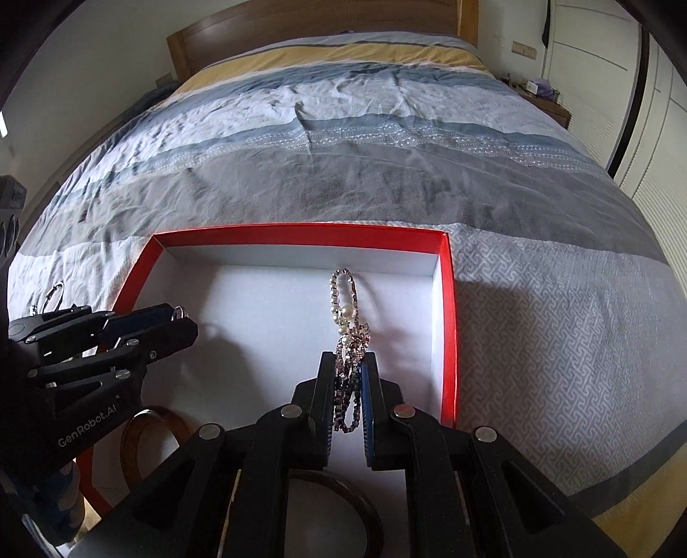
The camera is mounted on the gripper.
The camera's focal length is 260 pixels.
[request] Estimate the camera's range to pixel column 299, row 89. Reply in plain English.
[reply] It's roughly 48.0 centimetres from the lens.
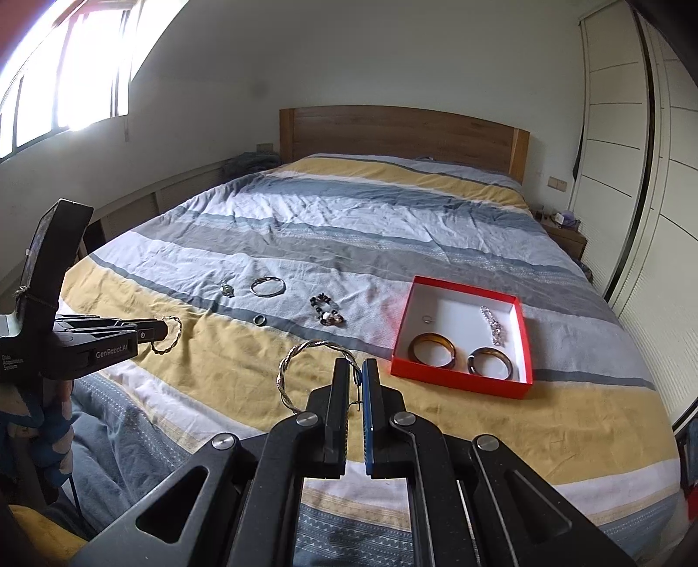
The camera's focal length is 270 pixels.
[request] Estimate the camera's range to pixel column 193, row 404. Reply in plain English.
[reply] It's roughly 28.7 centimetres from the lens.
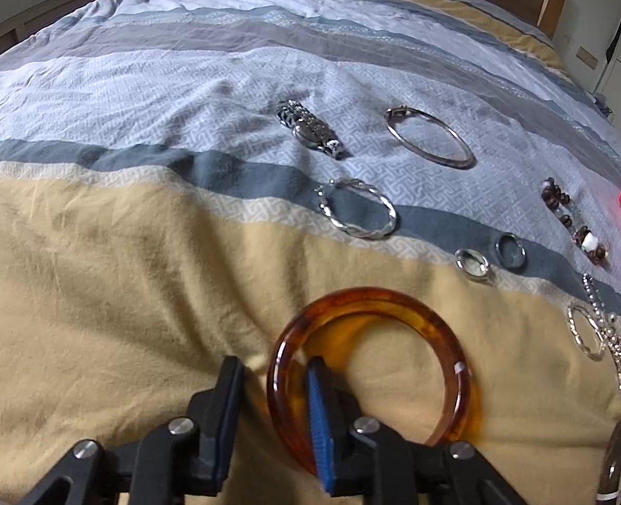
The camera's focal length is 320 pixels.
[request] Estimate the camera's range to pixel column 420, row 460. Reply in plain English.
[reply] It's roughly 6.7 centimetres from the lens.
